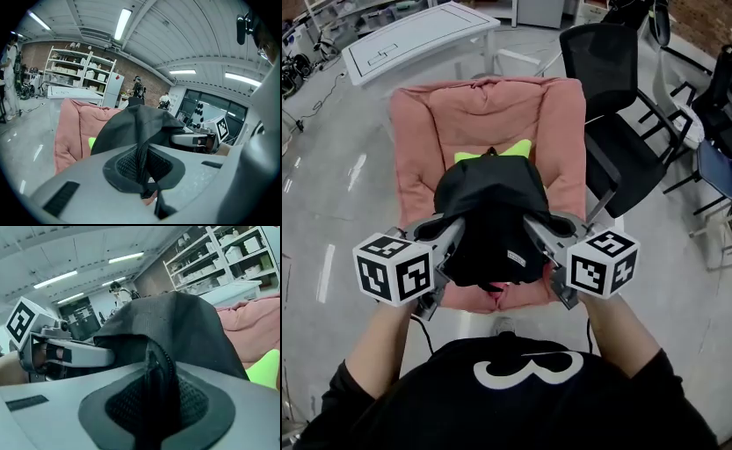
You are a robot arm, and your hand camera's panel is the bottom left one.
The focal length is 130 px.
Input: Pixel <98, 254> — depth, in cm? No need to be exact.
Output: 338 cm
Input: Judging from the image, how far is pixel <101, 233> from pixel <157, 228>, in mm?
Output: 1761 mm
